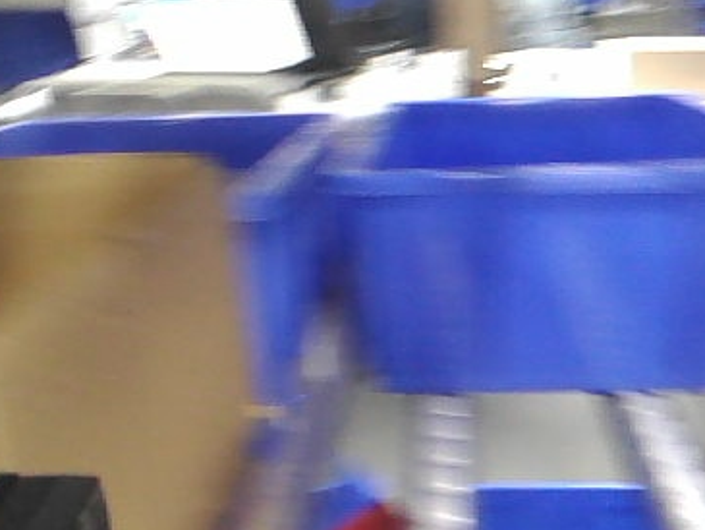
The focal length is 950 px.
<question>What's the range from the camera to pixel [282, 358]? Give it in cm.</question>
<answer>Around 67.3 centimetres.</answer>
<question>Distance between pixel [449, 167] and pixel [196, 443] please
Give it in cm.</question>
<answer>Around 56.9 centimetres.</answer>
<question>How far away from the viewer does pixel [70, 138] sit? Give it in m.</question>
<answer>Around 0.920 metres.</answer>
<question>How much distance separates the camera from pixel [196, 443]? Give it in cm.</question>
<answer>Around 49.3 centimetres.</answer>
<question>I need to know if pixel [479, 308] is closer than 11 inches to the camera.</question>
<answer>No.</answer>
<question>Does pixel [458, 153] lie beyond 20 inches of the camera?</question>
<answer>Yes.</answer>
